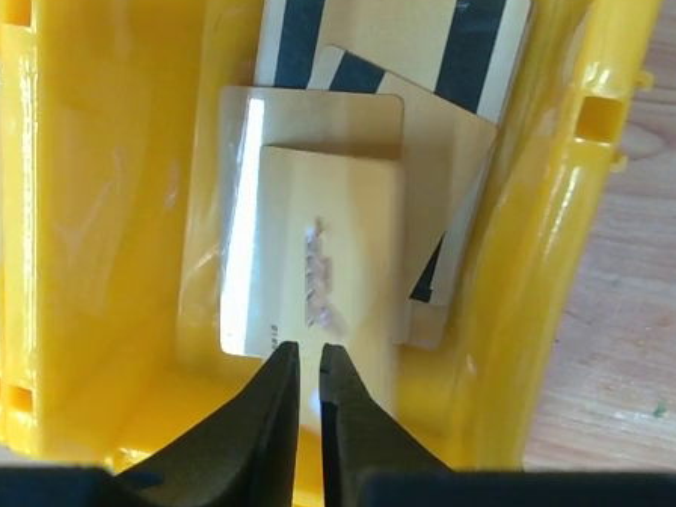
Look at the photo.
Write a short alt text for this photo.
A black gripper reaches over a pile of plastic cards in a yellow bin.
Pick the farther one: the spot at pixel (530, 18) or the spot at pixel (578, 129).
The farther one is the spot at pixel (530, 18).
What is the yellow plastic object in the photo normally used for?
Holding or storing things
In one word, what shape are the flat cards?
Rectangular
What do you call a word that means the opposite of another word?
A word that means the opposite of another is called an antonym.
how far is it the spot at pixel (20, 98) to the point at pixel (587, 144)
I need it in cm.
It's about 11.0 cm.
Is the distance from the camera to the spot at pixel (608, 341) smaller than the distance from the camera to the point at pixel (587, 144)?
nope
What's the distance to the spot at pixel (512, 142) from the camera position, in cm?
Looks like 18.0 cm.
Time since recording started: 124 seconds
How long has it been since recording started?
It has been 124 seconds since recording started.
